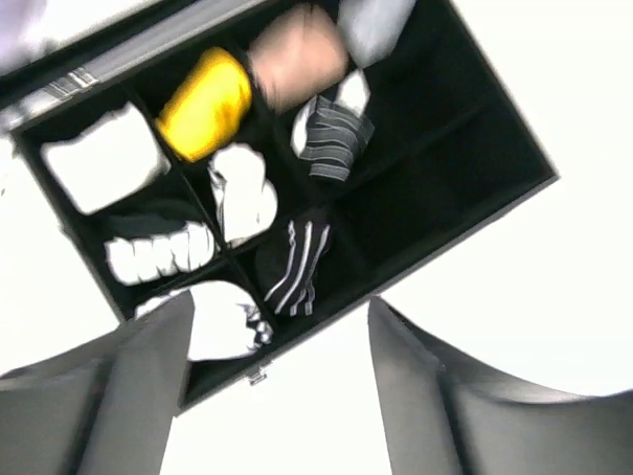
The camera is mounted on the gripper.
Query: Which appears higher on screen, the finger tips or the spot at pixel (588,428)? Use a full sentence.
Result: In the image, the finger tips appear higher than the spot at pixel (588,428).
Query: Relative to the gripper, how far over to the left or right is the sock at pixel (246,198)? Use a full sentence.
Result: Seen from the wrist camera, the sock at pixel (246,198) is offset from the fingertips by 36 mm left.
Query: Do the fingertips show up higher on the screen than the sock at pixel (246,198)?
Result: No.
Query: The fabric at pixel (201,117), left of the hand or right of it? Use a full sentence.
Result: Relative to my fingers, the fabric at pixel (201,117) is on my left.
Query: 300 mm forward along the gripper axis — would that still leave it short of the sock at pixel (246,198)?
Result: No
